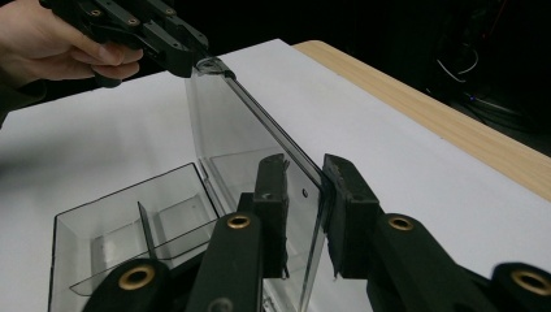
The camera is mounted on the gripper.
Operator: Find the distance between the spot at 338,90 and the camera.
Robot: 44.2 cm.
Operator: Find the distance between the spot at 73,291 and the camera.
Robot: 21.5 cm.
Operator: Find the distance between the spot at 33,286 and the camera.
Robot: 24.1 cm.
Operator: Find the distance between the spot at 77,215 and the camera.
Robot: 24.5 cm.
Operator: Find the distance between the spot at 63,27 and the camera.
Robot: 20.7 cm.
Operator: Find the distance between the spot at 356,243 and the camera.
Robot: 7.0 cm.
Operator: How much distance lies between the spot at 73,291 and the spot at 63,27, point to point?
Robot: 19.9 cm.
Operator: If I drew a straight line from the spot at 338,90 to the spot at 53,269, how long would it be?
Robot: 39.8 cm.
